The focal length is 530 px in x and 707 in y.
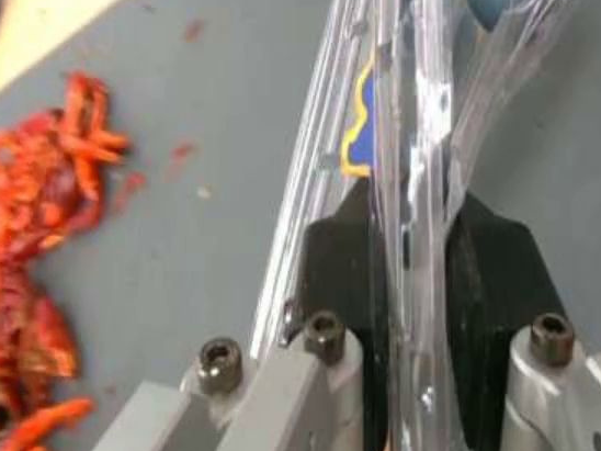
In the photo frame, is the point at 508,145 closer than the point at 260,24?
Yes

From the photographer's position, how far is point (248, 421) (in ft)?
0.246

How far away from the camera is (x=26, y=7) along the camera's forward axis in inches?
23.70

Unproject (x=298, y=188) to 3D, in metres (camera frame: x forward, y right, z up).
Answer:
(0.260, 0.000, 0.014)

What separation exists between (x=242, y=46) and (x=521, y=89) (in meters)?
0.182

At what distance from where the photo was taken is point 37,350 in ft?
1.054

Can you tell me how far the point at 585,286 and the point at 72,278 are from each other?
30.5cm

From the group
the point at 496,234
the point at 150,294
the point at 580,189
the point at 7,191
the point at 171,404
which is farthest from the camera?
the point at 7,191

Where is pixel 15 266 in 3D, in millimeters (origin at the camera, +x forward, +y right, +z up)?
(362, -178, -19)

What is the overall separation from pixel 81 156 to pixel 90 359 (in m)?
0.103

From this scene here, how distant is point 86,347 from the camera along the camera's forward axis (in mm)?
326

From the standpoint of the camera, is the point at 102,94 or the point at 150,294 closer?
the point at 150,294

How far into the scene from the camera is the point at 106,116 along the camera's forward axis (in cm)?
40.2

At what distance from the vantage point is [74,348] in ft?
1.094

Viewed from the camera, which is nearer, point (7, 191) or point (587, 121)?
point (587, 121)

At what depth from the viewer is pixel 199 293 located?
11.12 inches

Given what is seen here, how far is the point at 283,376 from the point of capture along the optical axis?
0.082 meters

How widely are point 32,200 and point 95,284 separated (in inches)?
2.99

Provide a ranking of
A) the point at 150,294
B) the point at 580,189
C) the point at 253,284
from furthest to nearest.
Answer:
the point at 150,294 > the point at 253,284 > the point at 580,189

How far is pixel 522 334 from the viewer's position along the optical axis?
0.296ft

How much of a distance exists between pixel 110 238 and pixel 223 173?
9.3 cm

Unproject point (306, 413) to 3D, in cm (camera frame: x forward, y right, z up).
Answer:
(7.9, 0.1, -2.0)

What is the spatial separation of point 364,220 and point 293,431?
52 millimetres
